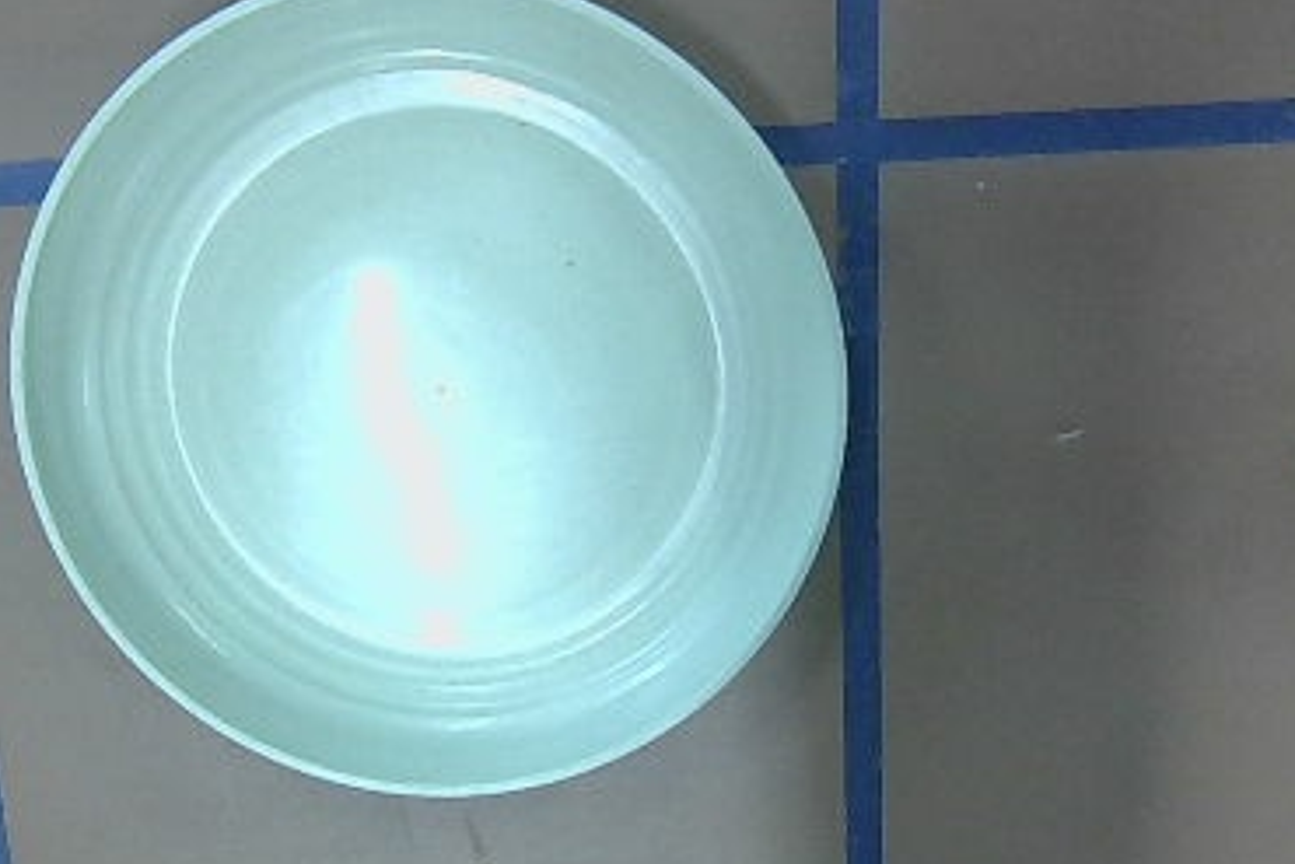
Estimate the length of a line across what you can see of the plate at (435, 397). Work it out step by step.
Actual size: about 19.4 cm
Edge pixels: (12, 379), (845, 379)
Size in pixels = 845 - 12 = 833 px
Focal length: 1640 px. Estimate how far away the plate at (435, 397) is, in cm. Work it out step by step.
Depth = focal length * actual size / size in pixels = 1640 * 19.4 / 833 = 38.2 cm
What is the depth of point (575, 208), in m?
0.385
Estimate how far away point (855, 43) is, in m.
0.379
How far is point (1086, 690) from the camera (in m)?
0.420
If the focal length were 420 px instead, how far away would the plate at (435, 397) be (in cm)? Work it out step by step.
Depth = focal length * actual size / size in pixels = 420 * 19.4 / 833 = 9.8 cm
